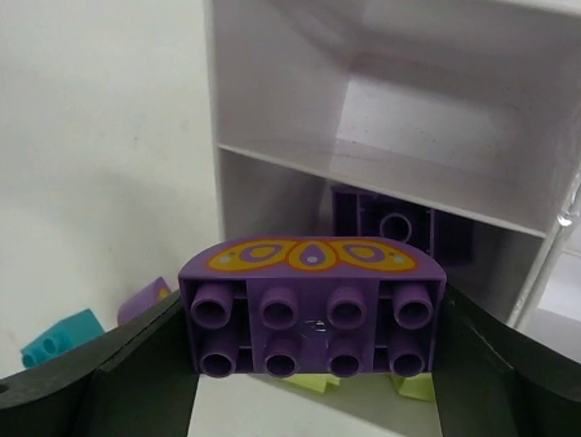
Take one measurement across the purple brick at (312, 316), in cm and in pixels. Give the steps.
Physical size ≈ 3.5 cm
Endpoints: (312, 238), (312, 373)
Apparent size = 373 - 238 = 135 px
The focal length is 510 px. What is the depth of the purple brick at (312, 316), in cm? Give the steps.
Distance = focal length · physical size / apparent size = 510 · 3.5 / 135 = 13.2 cm
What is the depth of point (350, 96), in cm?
24.3
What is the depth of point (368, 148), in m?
0.238
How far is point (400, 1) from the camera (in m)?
0.118
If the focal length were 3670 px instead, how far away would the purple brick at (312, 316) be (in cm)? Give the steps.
Distance = focal length · physical size / apparent size = 3670 · 3.5 / 135 = 95.1 cm
